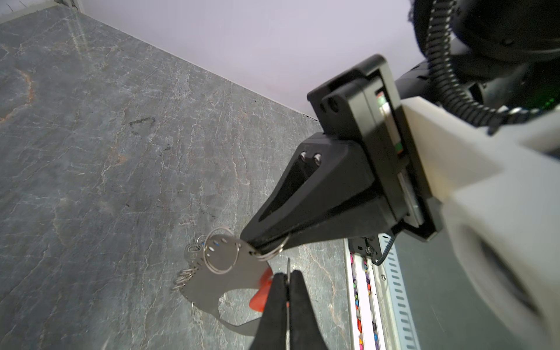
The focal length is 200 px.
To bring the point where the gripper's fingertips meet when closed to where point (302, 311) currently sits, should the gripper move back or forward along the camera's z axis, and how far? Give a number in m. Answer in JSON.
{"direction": "back", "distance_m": 0.026}

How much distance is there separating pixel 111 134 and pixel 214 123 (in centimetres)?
16.9

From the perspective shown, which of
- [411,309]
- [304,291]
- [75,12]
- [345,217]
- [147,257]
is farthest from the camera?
[75,12]

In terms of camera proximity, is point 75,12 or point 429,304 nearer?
point 429,304

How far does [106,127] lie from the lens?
32.0 cm

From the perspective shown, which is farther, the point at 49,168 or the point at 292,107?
the point at 292,107

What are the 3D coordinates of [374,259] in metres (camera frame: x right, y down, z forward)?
(0.173, 0.155, 0.374)

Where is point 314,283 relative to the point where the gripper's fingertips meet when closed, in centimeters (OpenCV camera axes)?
(5.0, 11.3, 21.9)

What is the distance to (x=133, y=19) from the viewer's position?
486mm

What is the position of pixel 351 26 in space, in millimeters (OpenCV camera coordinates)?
(162, -327, 470)

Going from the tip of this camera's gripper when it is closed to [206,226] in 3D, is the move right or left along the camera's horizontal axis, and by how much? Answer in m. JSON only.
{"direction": "left", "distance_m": 0.115}

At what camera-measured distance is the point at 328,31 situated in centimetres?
47.8

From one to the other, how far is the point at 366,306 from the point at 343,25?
21.85 inches

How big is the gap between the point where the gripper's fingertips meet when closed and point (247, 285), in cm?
3.3

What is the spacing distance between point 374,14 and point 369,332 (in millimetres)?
597

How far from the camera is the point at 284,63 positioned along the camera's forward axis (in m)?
0.53

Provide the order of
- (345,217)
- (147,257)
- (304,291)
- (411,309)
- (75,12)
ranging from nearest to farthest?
(304,291), (345,217), (147,257), (411,309), (75,12)

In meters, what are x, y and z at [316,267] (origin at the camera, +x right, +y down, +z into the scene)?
(0.055, 0.148, 0.328)

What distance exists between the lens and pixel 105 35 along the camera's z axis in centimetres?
43.2

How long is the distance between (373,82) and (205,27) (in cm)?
55.0

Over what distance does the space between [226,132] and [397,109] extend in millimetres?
370

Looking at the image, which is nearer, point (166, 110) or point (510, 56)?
point (510, 56)

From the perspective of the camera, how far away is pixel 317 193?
0.315 feet

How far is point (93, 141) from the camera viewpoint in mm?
301

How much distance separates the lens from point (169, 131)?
1.188ft

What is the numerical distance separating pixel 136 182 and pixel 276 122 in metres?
0.32

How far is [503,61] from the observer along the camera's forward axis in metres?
0.10
